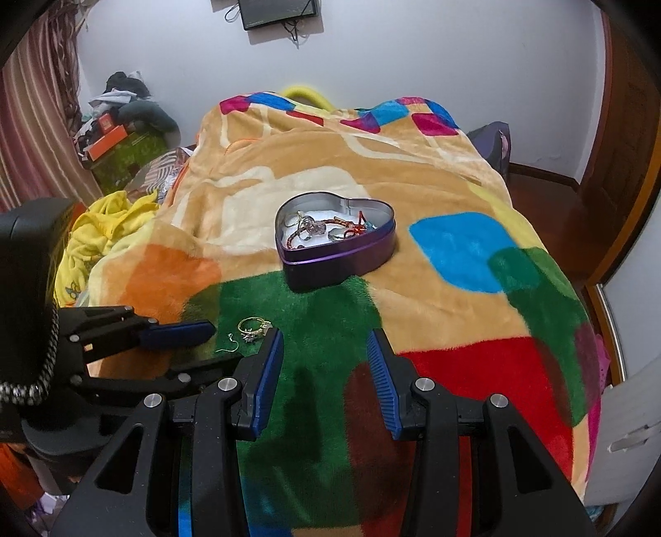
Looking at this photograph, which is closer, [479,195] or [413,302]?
[413,302]

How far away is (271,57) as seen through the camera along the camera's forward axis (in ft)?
3.358

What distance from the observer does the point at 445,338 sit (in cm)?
13.9

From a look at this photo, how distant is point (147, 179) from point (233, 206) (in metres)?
1.020

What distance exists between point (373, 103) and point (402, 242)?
1.373 m

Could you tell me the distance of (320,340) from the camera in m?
0.159

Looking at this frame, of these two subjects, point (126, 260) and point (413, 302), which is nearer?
point (413, 302)

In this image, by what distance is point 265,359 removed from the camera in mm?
93

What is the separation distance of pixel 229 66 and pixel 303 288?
1.593m

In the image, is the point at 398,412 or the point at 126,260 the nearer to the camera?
the point at 398,412

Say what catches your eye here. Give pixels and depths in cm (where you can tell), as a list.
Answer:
- gold ring (252, 324)
- purple heart-shaped tin (336, 258): 17.5 cm
- colourful patchwork blanket (454, 248): 19.7 cm
- silver ear hook (235, 348)

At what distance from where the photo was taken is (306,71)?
1088 mm

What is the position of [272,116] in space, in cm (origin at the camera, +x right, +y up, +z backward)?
(-12.3, 39.4, -54.9)

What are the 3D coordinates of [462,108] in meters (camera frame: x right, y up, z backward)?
(0.817, 0.957, -1.086)

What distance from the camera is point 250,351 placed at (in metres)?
0.161

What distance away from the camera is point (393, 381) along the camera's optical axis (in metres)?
0.079

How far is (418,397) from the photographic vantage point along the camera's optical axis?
0.233ft

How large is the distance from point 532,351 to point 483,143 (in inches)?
54.19
